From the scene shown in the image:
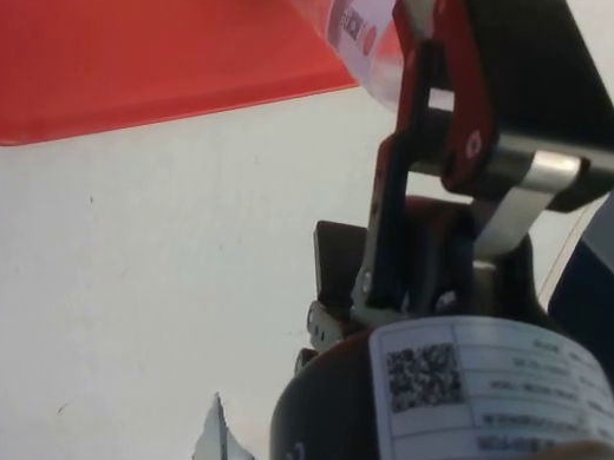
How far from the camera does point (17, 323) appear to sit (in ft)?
1.884

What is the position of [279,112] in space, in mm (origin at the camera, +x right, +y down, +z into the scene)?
(-21, -88, 536)

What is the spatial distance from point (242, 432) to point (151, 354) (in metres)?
0.183

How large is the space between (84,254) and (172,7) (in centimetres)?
21.1

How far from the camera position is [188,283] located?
2.040 ft

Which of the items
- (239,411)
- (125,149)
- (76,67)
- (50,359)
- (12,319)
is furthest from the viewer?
(239,411)

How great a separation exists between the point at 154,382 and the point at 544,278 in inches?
18.07

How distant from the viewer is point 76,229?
534mm

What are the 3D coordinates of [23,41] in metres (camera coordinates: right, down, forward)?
(-0.168, -0.111, 0.423)

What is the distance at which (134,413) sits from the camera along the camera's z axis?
715mm

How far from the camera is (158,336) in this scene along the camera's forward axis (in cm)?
65.2

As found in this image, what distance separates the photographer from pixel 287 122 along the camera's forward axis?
545 millimetres

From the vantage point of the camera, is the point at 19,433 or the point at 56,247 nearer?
the point at 56,247

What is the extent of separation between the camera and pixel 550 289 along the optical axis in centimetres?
86.8

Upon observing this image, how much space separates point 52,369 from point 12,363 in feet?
0.117

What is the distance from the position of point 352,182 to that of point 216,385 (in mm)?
268

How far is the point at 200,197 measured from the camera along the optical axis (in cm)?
56.2

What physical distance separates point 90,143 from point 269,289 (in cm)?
24.1

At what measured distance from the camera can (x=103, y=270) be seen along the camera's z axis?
57.3cm

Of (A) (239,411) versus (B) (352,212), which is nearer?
(B) (352,212)

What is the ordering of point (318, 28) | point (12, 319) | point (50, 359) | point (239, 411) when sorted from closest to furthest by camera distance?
point (318, 28)
point (12, 319)
point (50, 359)
point (239, 411)

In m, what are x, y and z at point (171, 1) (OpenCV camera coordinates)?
(-0.083, -0.141, 0.442)

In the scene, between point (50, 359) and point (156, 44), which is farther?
point (50, 359)
